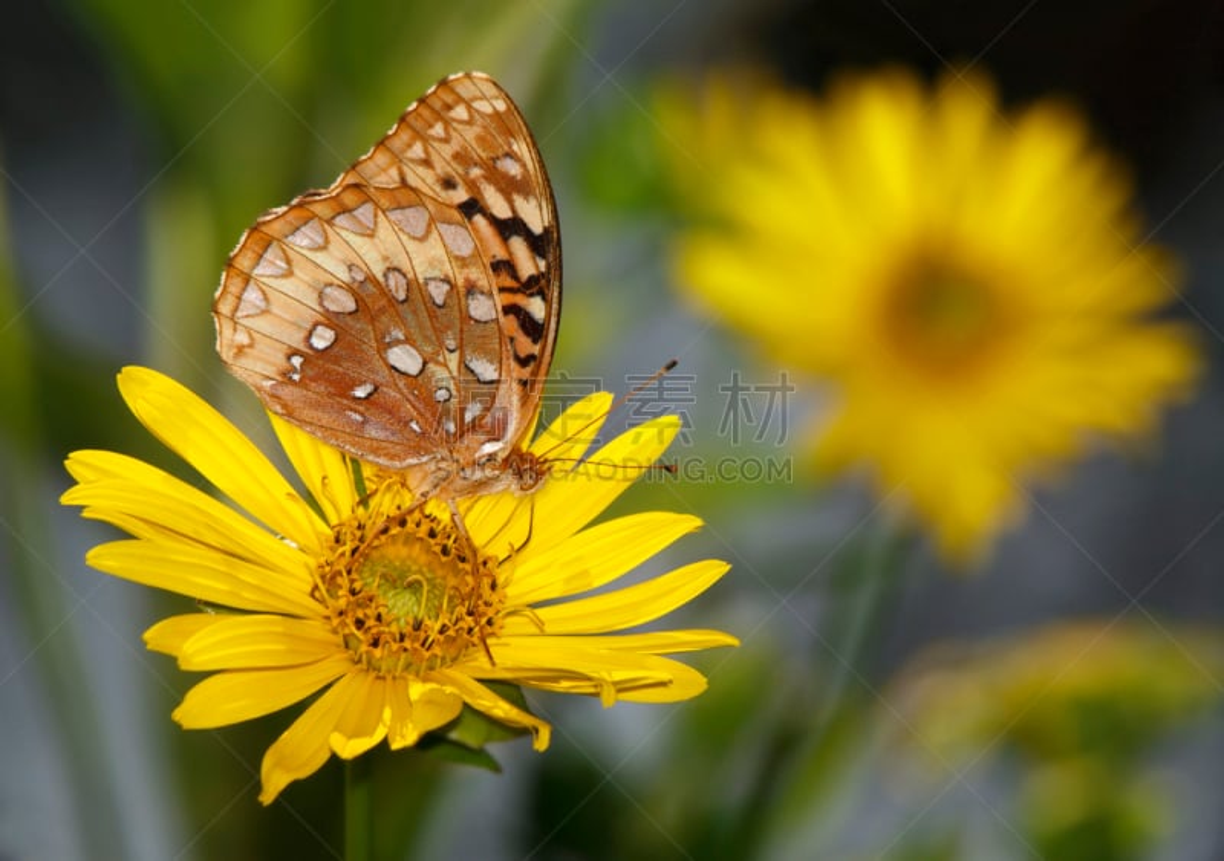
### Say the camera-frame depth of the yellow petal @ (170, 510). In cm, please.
18.1

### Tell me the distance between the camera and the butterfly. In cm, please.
21.5

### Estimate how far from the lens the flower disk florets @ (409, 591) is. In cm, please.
20.1

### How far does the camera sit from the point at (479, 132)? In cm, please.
21.3

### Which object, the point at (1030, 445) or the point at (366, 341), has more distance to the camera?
point at (1030, 445)

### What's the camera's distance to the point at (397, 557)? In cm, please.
20.4

